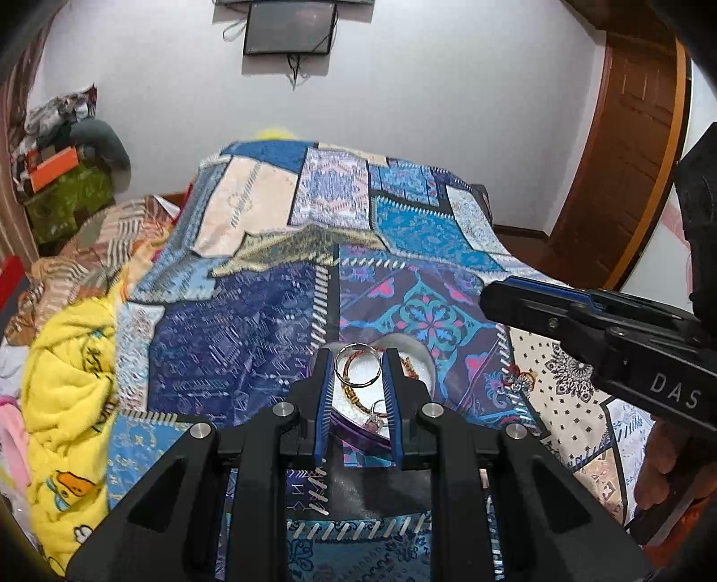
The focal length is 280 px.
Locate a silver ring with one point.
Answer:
[359, 370]

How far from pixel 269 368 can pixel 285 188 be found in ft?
1.504

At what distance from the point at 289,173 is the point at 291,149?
103mm

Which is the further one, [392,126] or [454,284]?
[392,126]

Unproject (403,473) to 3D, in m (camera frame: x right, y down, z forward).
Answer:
(0.031, 0.131, 0.161)

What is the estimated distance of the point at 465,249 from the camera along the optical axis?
54.9 cm

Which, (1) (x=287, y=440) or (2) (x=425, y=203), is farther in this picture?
(2) (x=425, y=203)

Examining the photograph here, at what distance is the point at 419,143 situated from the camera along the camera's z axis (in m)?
1.322

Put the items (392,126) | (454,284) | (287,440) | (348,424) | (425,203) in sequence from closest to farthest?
(287,440) < (348,424) < (454,284) < (425,203) < (392,126)

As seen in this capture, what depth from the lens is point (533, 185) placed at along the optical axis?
159.3cm

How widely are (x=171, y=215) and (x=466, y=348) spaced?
0.858 meters

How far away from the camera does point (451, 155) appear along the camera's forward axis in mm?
1390

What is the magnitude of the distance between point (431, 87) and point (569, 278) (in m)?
1.606

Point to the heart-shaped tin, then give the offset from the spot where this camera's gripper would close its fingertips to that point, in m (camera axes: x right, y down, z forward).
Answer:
(424, 358), offset (0.052, 0.022, 0.081)

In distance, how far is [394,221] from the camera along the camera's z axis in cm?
58.2

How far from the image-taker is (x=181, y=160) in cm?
110.0

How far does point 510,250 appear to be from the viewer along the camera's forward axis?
66.08 inches

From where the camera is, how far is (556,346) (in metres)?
0.291

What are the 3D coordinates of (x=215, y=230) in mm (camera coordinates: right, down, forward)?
(-246, -98, 417)
